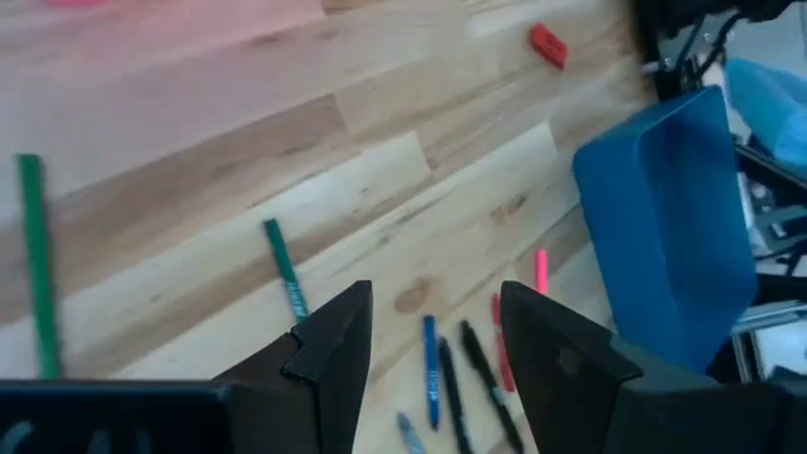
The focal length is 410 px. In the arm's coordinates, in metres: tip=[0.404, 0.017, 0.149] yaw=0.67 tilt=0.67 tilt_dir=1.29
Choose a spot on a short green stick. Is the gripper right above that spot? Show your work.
Short green stick: at (284, 267)
Spot straight below the gripper: (278, 266)
Gap right in the image: about 0.004 m
Gap up in the image: about 0.000 m
Image right, in the arm's axes = (cos(yaw), sin(yaw)) = (cos(0.67), sin(0.67)) = (0.784, 0.621)
Image up, in the arm's axes = (-sin(yaw), cos(yaw)) = (-0.621, 0.784)
Move = gap right * image right + gap up * image up = 0.004 * (0.784, 0.621) + 0.000 * (-0.621, 0.784) = (0.003, 0.002) m
New position = tip + move = (0.404, 0.017) + (0.003, 0.002) = (0.407, 0.019) m
Distance to move = sqrt(0.003^2 + 0.002^2) = 0.004 m
Lined up (within 0.02 m)? 0.004 < 0.02, so yes
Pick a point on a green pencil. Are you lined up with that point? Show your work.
Green pencil: at (35, 264)
Spot straight below the gripper: (278, 266)
Gap right in the image: about -0.112 m
Gap up in the image: about 0.006 m
Image right, in the arm's axes = (cos(yaw), sin(yaw)) = (cos(0.67), sin(0.67)) = (0.784, 0.621)
Image up, in the arm's axes = (-sin(yaw), cos(yaw)) = (-0.621, 0.784)
Move = gap right * image right + gap up * image up = -0.112 * (0.784, 0.621) + 0.006 * (-0.621, 0.784) = (-0.092, -0.065) m
New position = tip + move = (0.404, 0.017) + (-0.092, -0.065) = (0.312, -0.048) m
Distance to move = sqrt((-0.092)^2 + (-0.065)^2) = 0.113 m
Lined up (within 0.02 m)? 0.113 >= 0.02, so no
